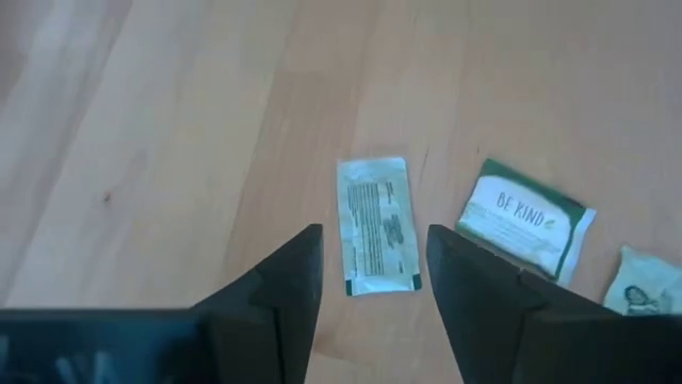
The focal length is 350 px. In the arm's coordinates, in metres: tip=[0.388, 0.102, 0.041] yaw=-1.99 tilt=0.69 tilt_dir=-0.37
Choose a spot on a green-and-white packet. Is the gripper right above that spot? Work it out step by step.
Green-and-white packet: at (521, 218)
Where the gripper would land: (368, 266)
Offset right in the picture ≈ 0.069 m
Offset up in the picture ≈ 0.021 m
Picture right, in the arm's axes = (cos(yaw), sin(yaw)) = (cos(-1.99), sin(-1.99)) = (-0.407, -0.913)
Picture up, in the arm's axes = (-sin(yaw), cos(yaw)) = (0.913, -0.407)
Move = offset right · picture right + offset up · picture up = 0.069 · (-0.407, -0.913) + 0.021 · (0.913, -0.407) = (-0.009, -0.072) m
New position = tip + move = (0.388, 0.102) + (-0.009, -0.072) = (0.379, 0.030) m
Distance to move = √((-0.009)² + (-0.072)²) = 0.073 m
Lined up (within 0.02 m)? 0.073 ≥ 0.02, so no
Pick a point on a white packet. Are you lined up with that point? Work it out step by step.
White packet: at (375, 223)
Where the gripper would land: (368, 266)
Offset right in the picture ≈ 0.004 m
Offset up in the picture ≈ 0.019 m
Picture right, in the arm's axes = (cos(yaw), sin(yaw)) = (cos(-1.99), sin(-1.99)) = (-0.407, -0.913)
Picture up, in the arm's axes = (-sin(yaw), cos(yaw)) = (0.913, -0.407)
Move = offset right · picture right + offset up · picture up = 0.004 · (-0.407, -0.913) + 0.019 · (0.913, -0.407) = (0.016, -0.011) m
New position = tip + move = (0.388, 0.102) + (0.016, -0.011) = (0.404, 0.091) m
Distance to move = √(0.016² + (-0.011)²) = 0.019 m
Lined up (within 0.02 m)? 0.019 < 0.02, so yes
